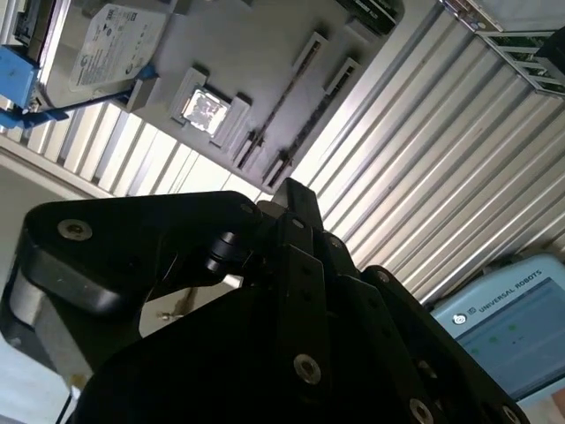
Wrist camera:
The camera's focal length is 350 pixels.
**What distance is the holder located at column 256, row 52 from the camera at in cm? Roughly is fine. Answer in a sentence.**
The camera is 31 cm from the holder located at column 256, row 52.

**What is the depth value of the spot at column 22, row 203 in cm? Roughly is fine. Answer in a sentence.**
It's 41 cm away.

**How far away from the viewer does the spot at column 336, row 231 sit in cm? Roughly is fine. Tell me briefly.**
Roughly 41 cm from the viewpoint.

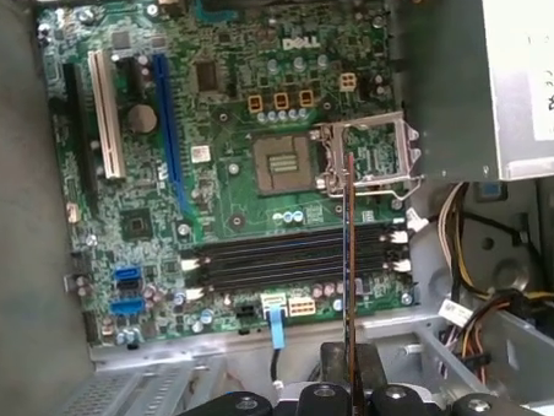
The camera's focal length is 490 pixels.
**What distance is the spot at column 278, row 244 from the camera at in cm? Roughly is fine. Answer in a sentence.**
The camera is 35 cm from the spot at column 278, row 244.

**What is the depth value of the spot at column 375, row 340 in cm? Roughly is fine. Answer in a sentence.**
It's 38 cm away.

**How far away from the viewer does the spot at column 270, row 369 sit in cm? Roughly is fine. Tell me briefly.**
Roughly 38 cm from the viewpoint.

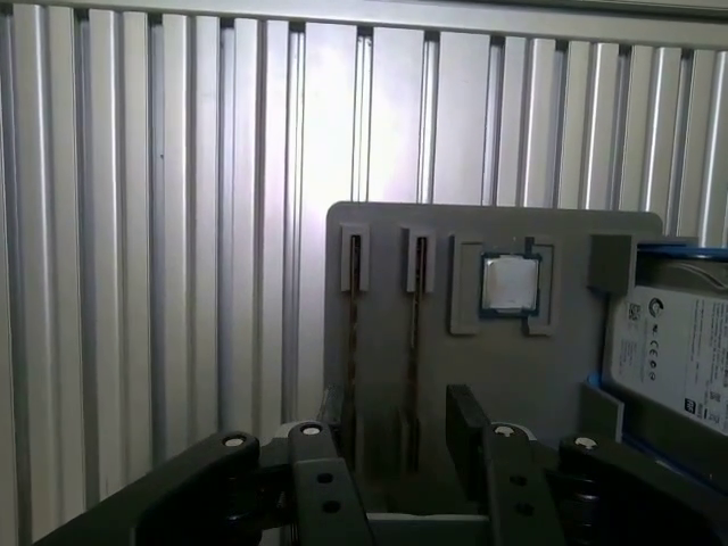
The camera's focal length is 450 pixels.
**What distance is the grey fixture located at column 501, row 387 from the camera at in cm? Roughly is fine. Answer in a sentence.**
The camera is 27 cm from the grey fixture located at column 501, row 387.

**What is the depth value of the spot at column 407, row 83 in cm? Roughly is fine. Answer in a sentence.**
It's 26 cm away.

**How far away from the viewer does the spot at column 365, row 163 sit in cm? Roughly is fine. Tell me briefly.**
Roughly 26 cm from the viewpoint.

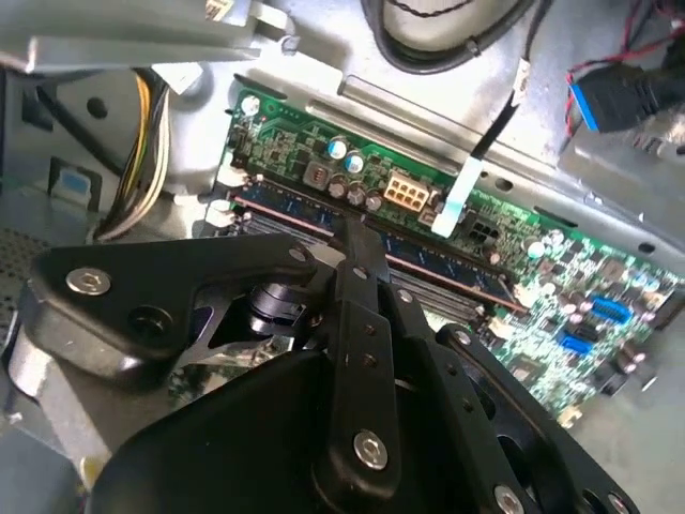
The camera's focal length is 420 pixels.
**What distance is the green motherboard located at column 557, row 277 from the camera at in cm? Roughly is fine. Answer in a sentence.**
The camera is 22 cm from the green motherboard located at column 557, row 277.

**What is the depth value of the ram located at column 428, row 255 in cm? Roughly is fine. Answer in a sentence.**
It's 19 cm away.

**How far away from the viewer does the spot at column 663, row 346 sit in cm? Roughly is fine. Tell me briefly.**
Roughly 22 cm from the viewpoint.

